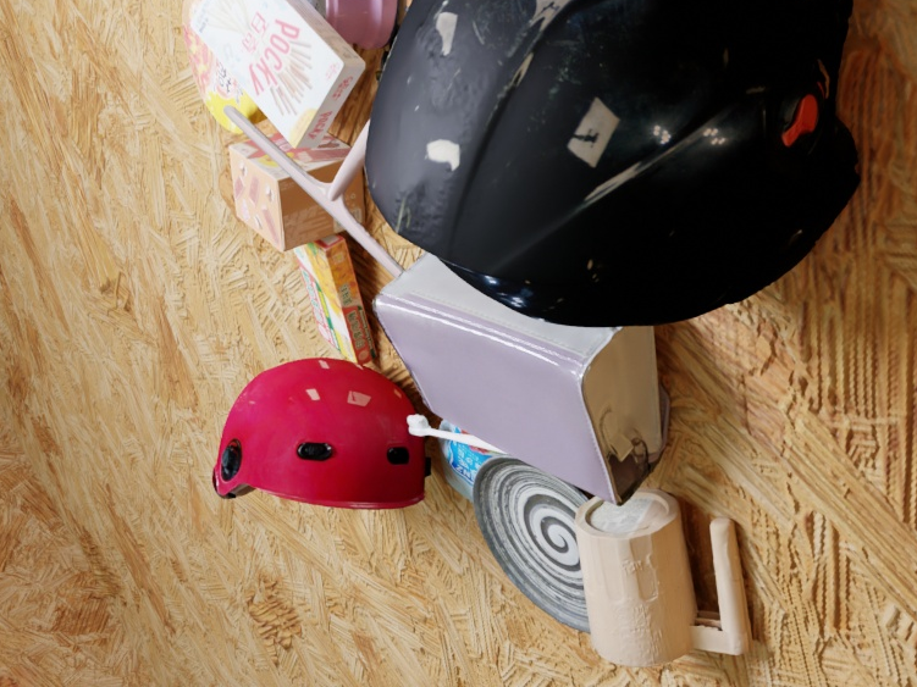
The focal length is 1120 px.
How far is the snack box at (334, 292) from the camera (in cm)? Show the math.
Opposite edges: (321, 238), (364, 365)
Real size ≈ 13.5 cm
Size in the image = √((364 - 321)² + (365 - 238)²) = 134 px
Distance from the camera = focal length × real size / size in the image = 1120 × 13.5 / 134 = 112.8 cm
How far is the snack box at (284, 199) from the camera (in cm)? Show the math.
Opposite edges: (232, 194), (364, 194)
Real size ≈ 12.7 cm
Size in the image = 364 - 232 = 132 px
Distance from the camera = focal length × real size / size in the image = 1120 × 12.7 / 132 = 107.8 cm
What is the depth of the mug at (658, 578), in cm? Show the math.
Opposite edges: (642, 488), (669, 662)
Real size ≈ 12.9 cm
Size in the image = √((669 - 642)² + (662 - 488)²) = 176 px
Distance from the camera = focal length × real size / size in the image = 1120 × 12.9 / 176 = 82.1 cm
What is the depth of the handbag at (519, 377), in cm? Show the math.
Opposite edges: (375, 316), (664, 411)
Real size ≈ 22.5 cm
Size in the image = √((664 - 375)² + (411 - 316)²) = 304 px
Distance from the camera = focal length × real size / size in the image = 1120 × 22.5 / 304 = 82.9 cm
